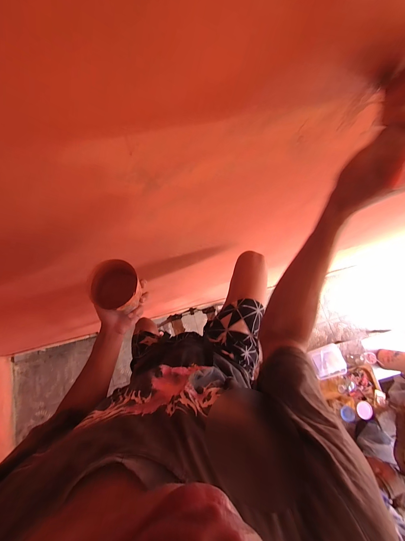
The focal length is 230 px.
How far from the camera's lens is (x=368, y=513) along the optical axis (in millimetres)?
180

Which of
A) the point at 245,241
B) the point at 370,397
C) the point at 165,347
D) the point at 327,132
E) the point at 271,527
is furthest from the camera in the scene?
the point at 370,397

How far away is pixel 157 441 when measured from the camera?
23.3cm

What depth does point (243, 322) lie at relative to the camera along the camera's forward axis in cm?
64.1

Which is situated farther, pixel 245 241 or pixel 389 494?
pixel 389 494

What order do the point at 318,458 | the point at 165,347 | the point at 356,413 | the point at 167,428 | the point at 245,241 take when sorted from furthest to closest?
1. the point at 356,413
2. the point at 245,241
3. the point at 165,347
4. the point at 167,428
5. the point at 318,458

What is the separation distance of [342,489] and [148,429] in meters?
0.186

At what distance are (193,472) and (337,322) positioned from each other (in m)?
2.249

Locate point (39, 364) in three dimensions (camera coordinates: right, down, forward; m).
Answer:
(-1.311, 0.750, 1.835)

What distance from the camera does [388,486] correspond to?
45.16 inches

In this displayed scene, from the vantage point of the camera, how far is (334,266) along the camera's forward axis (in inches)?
80.59

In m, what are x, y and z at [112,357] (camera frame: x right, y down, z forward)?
(-0.194, 0.188, 0.494)

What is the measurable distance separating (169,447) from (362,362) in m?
1.802

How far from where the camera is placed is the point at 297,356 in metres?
0.335

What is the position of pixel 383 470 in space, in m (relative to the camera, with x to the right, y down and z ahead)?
(0.985, 1.086, 1.245)

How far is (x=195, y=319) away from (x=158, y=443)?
1086mm

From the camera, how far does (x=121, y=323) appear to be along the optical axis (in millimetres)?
509

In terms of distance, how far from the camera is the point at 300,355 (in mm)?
337

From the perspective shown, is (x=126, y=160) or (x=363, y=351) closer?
(x=126, y=160)

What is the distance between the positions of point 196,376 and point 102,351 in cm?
21.9

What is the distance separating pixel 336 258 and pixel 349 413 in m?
1.158

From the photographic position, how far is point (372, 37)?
0.879 ft

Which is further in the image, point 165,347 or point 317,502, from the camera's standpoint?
point 165,347
